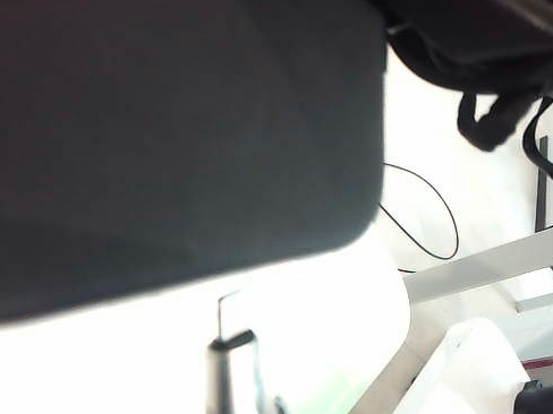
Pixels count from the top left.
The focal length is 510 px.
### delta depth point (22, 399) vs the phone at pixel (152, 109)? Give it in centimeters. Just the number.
15.4

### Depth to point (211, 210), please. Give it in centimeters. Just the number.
7.5

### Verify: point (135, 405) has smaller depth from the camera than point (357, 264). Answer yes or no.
yes

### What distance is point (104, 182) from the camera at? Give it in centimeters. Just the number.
6.4

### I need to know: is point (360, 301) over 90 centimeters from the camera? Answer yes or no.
no

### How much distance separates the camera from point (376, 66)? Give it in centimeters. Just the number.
10.2

